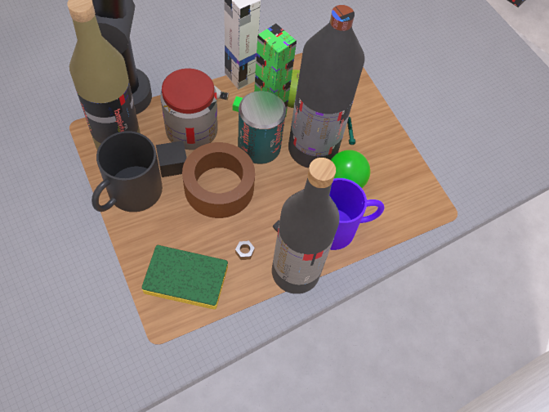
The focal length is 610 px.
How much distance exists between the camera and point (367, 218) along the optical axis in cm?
95.9

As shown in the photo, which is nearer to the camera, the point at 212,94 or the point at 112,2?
the point at 112,2

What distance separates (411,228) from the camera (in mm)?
989

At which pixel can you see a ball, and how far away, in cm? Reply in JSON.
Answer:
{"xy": [352, 167], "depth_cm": 95.6}

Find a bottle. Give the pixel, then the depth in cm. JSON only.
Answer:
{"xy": [306, 231], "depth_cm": 74.7}

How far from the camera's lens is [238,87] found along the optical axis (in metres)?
1.094

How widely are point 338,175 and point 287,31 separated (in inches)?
14.50

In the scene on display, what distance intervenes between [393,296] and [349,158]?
846mm

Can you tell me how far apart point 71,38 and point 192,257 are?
1.658 ft

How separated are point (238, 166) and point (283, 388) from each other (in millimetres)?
796

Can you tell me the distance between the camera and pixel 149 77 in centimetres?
110.0

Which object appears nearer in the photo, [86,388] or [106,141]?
[86,388]

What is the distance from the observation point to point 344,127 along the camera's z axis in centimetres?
95.9

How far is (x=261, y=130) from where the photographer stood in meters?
0.936

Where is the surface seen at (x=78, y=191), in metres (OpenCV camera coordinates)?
(-0.312, -0.023, 0.981)

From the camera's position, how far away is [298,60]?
1142 mm

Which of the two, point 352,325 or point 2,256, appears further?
point 352,325

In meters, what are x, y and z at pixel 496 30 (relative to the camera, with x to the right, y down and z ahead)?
(0.454, -0.359, 1.220)

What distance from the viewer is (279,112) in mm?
945
